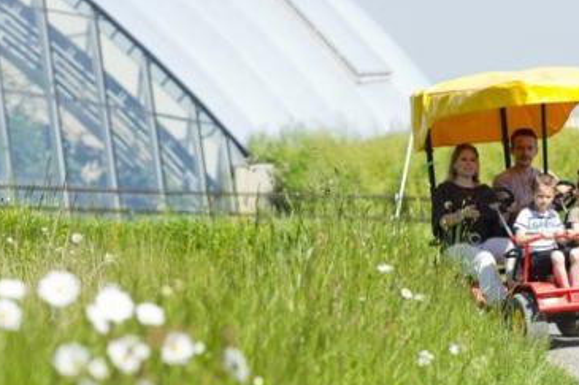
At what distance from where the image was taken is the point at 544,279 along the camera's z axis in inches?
981

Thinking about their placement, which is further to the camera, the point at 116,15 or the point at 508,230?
the point at 116,15

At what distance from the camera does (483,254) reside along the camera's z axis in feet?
81.3

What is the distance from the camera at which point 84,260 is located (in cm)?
1941

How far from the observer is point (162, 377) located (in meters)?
11.2

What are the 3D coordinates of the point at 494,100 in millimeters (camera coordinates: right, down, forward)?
(1551, -698, 25785)

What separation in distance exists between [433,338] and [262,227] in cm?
302

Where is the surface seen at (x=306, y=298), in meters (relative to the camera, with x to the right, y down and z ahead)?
(0.08, 0.51, 16.26)

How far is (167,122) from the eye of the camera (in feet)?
187

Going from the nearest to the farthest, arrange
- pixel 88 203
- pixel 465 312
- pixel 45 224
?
1. pixel 465 312
2. pixel 45 224
3. pixel 88 203

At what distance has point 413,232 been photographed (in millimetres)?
23170

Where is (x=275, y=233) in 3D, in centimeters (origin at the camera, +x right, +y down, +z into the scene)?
(-8, 23, 1914)

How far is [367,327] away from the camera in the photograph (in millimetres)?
16725

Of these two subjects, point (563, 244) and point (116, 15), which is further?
point (116, 15)

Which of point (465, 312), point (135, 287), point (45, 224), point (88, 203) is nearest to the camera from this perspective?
point (135, 287)

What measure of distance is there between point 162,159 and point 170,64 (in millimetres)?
2826

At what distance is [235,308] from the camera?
1417cm

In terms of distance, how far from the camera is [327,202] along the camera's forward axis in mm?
22305

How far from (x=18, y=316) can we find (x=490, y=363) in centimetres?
880

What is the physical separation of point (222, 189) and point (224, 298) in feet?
145

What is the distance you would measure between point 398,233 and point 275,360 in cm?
918

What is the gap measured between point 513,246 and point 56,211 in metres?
3.42
